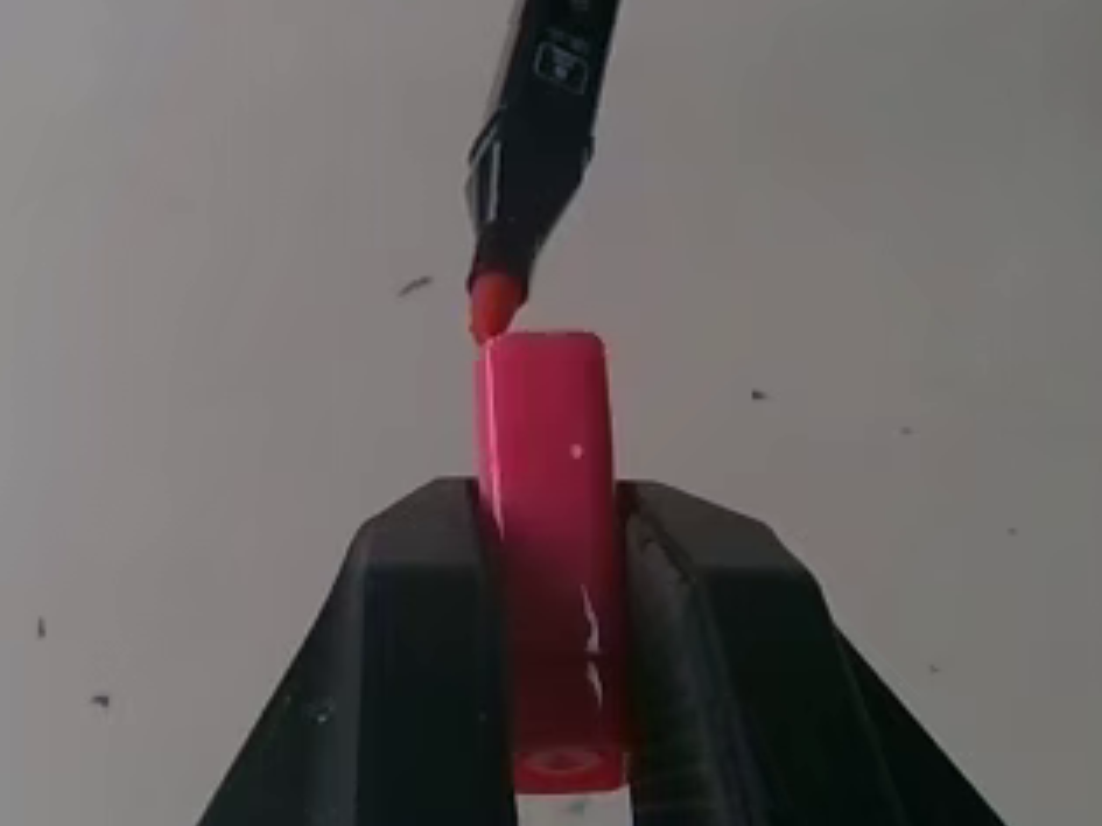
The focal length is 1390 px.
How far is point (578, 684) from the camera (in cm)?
9.1
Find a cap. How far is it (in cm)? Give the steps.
Position in the image: (547, 523)
Opposite edges: (536, 335), (570, 792)
Size in pixels = √((570 - 536)² + (792 - 335)²) = 458 px
True size ≈ 3.2 cm
Depth = focal length · true size / size in pixels = 1390 · 3.2 / 458 = 9.7 cm
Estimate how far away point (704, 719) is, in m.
0.070
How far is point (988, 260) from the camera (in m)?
0.230
